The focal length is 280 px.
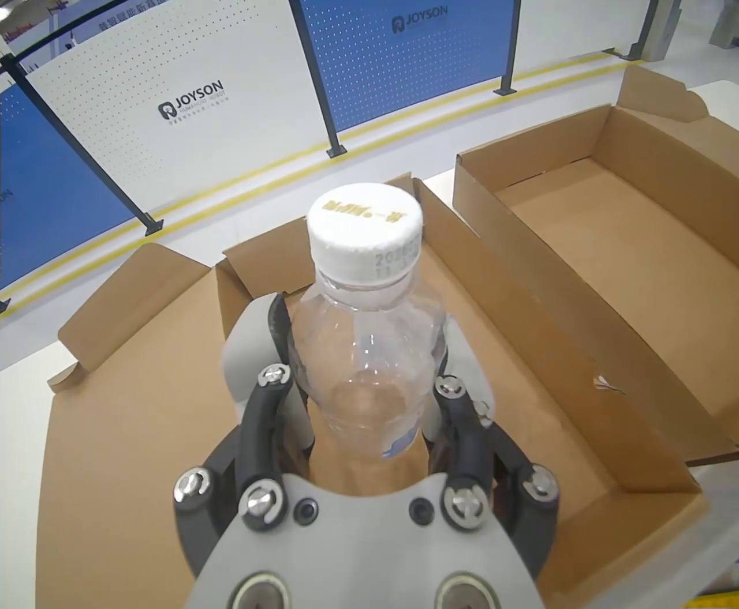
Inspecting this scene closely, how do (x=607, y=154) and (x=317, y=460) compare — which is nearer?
(x=317, y=460)

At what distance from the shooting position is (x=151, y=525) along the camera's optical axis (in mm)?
180

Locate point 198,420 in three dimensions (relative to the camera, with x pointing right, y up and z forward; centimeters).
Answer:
(-12.2, -7.6, 19.9)

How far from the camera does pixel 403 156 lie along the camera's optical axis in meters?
1.86

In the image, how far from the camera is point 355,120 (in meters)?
2.02

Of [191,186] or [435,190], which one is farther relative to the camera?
[191,186]

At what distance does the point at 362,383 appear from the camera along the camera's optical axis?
3.78 inches

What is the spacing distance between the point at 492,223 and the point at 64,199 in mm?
2651

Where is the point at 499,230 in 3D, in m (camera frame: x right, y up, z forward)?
(0.131, 0.084, 0.266)

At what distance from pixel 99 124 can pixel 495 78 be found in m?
2.79

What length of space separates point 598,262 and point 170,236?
7.676 ft

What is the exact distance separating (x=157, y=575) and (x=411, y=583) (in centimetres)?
21.9

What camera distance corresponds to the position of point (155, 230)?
1.95m

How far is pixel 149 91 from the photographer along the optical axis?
147.5cm

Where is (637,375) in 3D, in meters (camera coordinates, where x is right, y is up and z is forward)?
(0.184, -0.040, 0.175)

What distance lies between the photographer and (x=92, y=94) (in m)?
1.37

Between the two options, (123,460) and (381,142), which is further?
(381,142)

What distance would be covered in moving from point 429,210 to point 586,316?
0.545ft

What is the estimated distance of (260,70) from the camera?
159.4cm

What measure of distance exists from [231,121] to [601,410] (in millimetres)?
2306

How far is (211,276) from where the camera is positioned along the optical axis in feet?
0.86

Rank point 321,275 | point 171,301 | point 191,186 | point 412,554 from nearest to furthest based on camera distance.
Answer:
point 412,554, point 321,275, point 171,301, point 191,186

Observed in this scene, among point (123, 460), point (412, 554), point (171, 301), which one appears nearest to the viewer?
point (412, 554)
